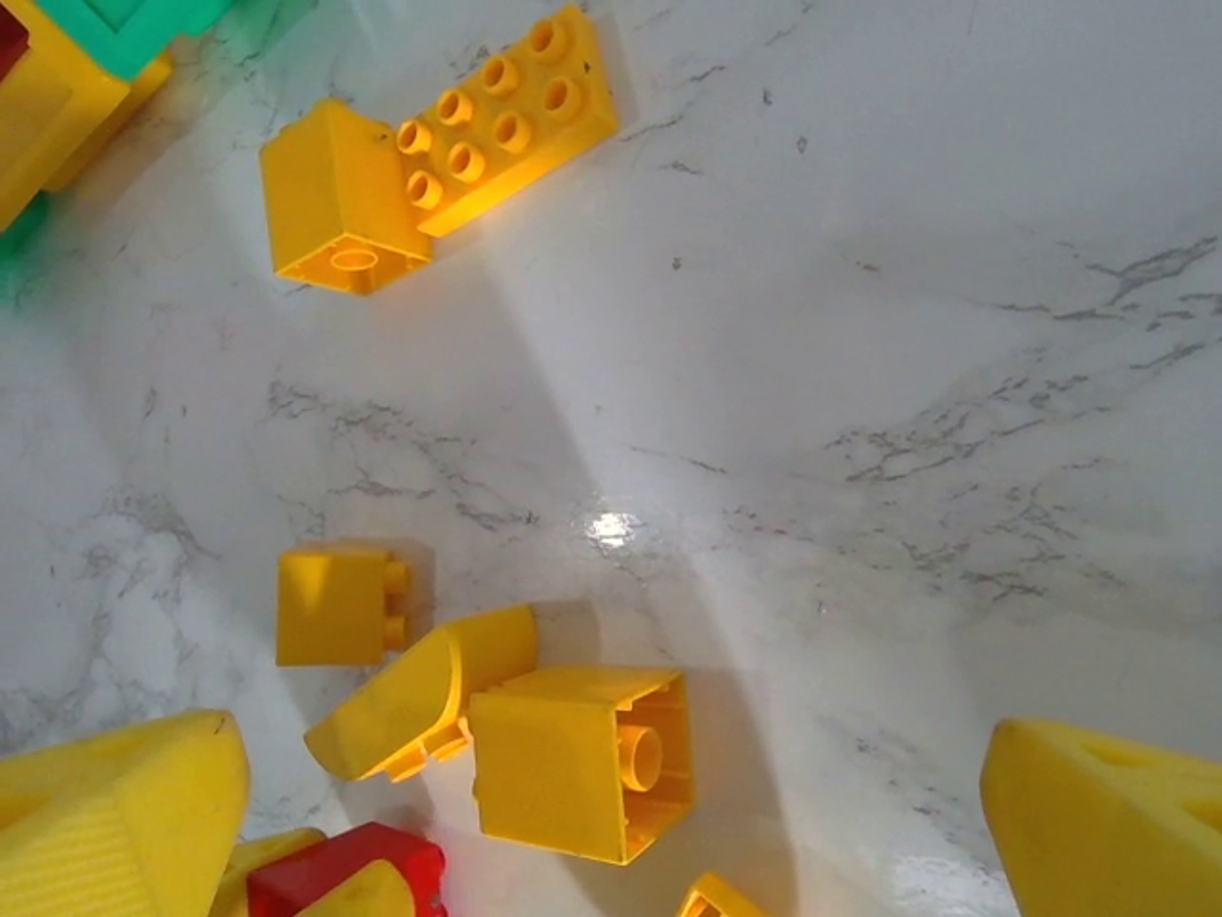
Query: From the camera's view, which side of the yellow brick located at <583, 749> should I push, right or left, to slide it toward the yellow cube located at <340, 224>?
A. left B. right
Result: B
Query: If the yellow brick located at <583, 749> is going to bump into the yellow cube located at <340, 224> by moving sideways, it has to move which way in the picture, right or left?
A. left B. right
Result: A
